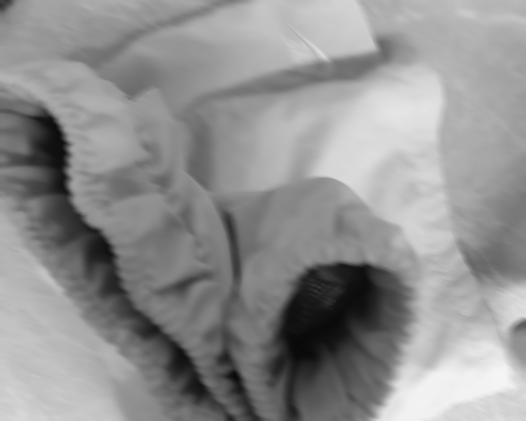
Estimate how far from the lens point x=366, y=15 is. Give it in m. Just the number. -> 0.230
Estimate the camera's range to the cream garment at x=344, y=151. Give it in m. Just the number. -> 0.218
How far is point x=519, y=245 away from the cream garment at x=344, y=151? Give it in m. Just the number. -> 0.164
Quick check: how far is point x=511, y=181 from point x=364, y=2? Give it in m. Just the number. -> 0.167
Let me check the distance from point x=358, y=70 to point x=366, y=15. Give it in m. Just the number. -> 0.044
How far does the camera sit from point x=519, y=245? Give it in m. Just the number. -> 0.246
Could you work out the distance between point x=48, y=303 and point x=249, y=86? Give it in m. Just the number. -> 0.201
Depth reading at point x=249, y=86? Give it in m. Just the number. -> 0.230
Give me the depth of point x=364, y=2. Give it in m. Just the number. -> 0.229
